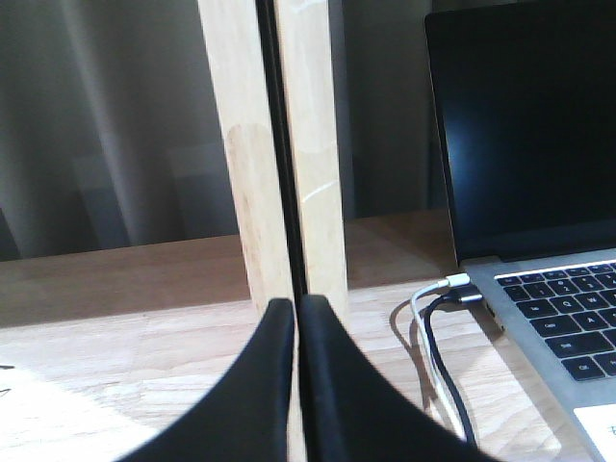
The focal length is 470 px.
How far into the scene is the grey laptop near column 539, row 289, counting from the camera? 35.6 cm
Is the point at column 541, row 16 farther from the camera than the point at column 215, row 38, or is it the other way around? the point at column 541, row 16
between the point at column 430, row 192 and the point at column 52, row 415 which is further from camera the point at column 430, row 192
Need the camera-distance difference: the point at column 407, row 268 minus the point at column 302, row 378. 33.3 cm
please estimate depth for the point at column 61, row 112 54.6 cm
